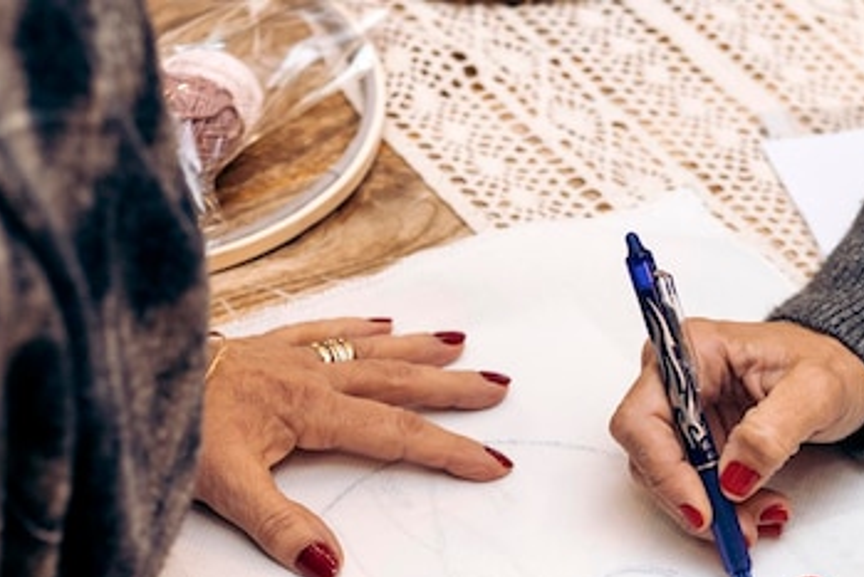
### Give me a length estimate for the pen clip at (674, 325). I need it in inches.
Around 1.8 inches

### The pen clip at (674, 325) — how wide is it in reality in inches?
Around 0.2 inches

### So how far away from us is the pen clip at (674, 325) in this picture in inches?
Around 33.3 inches

